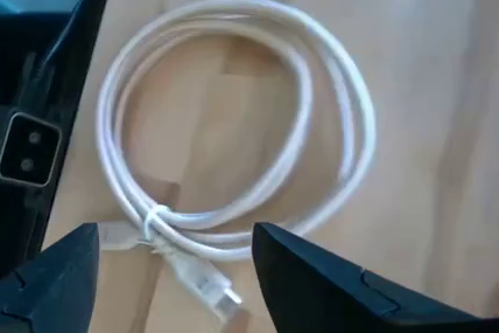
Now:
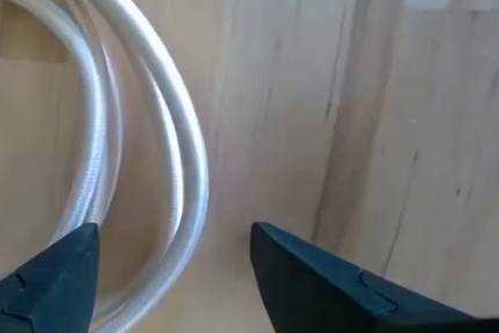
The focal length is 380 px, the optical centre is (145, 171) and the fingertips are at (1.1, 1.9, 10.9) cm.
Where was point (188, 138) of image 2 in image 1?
[365, 134]
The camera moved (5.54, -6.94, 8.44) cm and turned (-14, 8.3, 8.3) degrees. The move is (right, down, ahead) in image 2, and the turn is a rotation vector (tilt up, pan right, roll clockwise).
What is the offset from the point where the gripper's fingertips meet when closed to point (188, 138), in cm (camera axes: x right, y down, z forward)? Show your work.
In image 1: (365, 134)
Lens distortion: small
With the camera's turn undone = (365, 134) rotated by (14, -8.3, -8.3) degrees = (294, 14)
Disparity in y = 14 - 138 = -124 px
Pixels from centre = 14 - 171 = -157 px
Depth = (focal length * move down - pixels from centre * move ahead) / disparity = (380 * (-6.94) - (-157) * 8.44) / (-124) = (-2637.2 - (-1325.08)) / (-124) = -1312.12 / (-124) = 10.6 cm
Right of the camera = (x - centre x) * depth / focal length = (188 - 145) * 10.6 / 380 = 1.2 cm
Down from the camera = (y - centre y) * depth / focal length = (138 - 171) * 10.6 / 380 = -0.9 cm
Offset = (right, down, depth) - fingertips = (1.2, -0.9, 10.6) - (1.1, 1.9, 10.9) = (0.1, -2.8, -0.3) cm
Is that point where the fingertips would close? no
